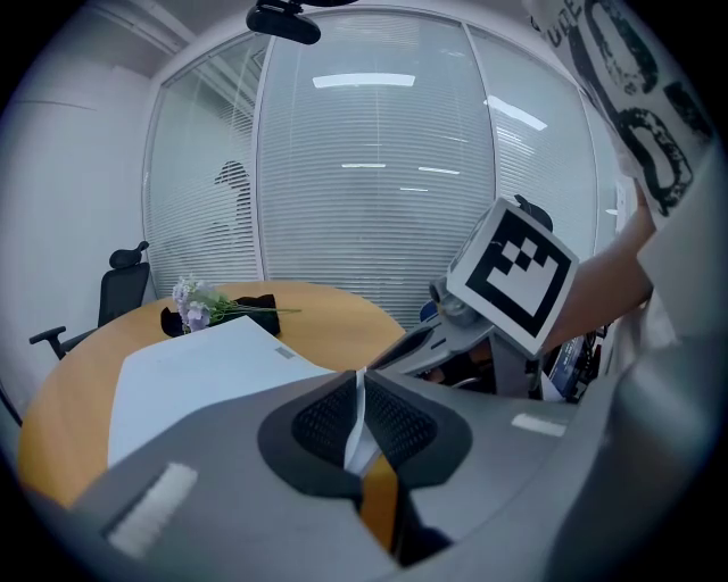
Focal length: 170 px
- Let me check the distance from the spot at (411, 182) to the spot at (327, 251). [meters]
- I get 0.468 metres.
- Let me check the distance from the spot at (469, 173) to the spot at (208, 234). [meters]
- I get 1.309 metres.
- Let me check the distance from the spot at (253, 271) to the spot at (454, 221). [meters]
- I get 0.968 metres.
- How much distance separates the camera from the spot at (253, 271) in meters?
- It's roughly 0.760 metres from the lens.
- Figure out whether the spot at (469, 173) or the spot at (208, 234) is nearer the camera.
- Pretty sure it's the spot at (469, 173).
- For this image, determine the depth of the spot at (454, 221). [meters]
- Estimated at 0.669 metres.
- What distance is the spot at (327, 251) from the camera at in meters?
- Somewhere near 0.738 metres.
